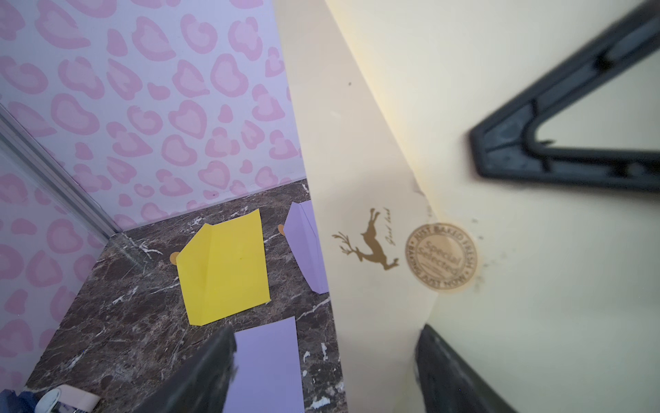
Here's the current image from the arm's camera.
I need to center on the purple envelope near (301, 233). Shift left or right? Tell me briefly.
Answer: The purple envelope near (301, 233) lies to the gripper's left.
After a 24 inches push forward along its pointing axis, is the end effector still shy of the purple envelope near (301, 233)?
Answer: no
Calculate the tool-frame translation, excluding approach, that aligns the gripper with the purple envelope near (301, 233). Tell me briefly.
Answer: It's 1.6 inches to the left and 6.3 inches down.
